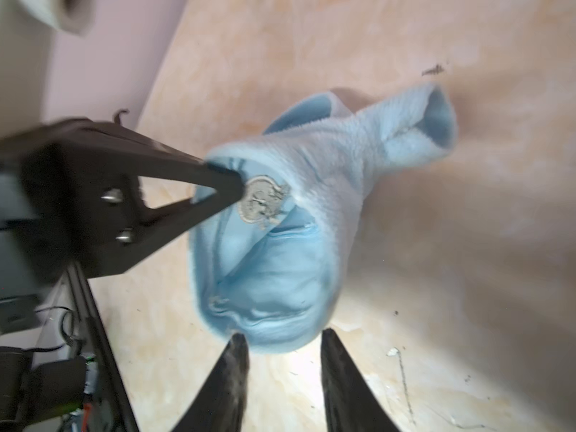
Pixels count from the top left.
How far into the scene is the spot at pixel (498, 267), counting from the camera, in cm? No need to be exact. Digits only.
13
Please tell me the depth of the spot at pixel (97, 395) as seen from the camera. Answer in cm. No need to be exact. Digits only.
33
quick q: the spot at pixel (158, 384) under 14 cm from the cam?
No
is the spot at pixel (102, 403) behind the spot at pixel (42, 78) depth-wise
Yes
